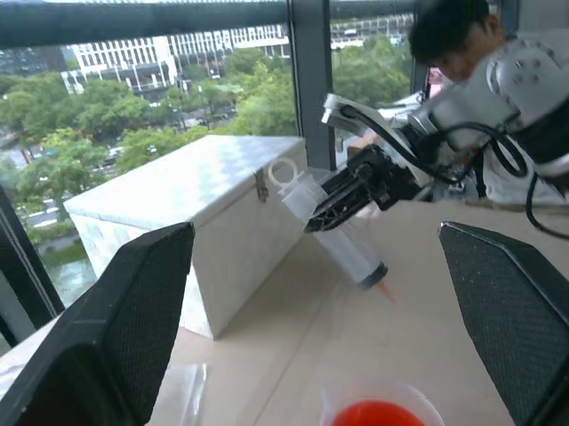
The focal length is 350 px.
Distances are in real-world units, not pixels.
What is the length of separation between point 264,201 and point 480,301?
46.3 cm

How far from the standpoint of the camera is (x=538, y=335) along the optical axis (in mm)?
62

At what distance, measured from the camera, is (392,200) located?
323 mm

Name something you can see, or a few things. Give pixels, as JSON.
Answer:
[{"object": "person", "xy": [453, 40]}]

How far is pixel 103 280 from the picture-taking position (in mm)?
65

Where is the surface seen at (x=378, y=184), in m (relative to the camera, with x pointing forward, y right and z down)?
(0.317, 0.084, -0.027)

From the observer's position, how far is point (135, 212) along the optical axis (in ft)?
1.347

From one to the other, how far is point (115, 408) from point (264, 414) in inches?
13.72

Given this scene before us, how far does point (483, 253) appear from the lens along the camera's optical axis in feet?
0.263

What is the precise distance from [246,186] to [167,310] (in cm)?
41.3

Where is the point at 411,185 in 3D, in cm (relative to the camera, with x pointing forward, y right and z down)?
(31.9, 11.5, -2.6)

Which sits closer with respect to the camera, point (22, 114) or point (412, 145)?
point (412, 145)

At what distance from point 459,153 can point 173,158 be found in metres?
0.475

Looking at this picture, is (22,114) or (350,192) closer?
(350,192)

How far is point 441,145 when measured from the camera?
0.308 metres

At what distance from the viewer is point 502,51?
0.277 metres

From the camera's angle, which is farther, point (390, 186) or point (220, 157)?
point (220, 157)

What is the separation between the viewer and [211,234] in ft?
1.433
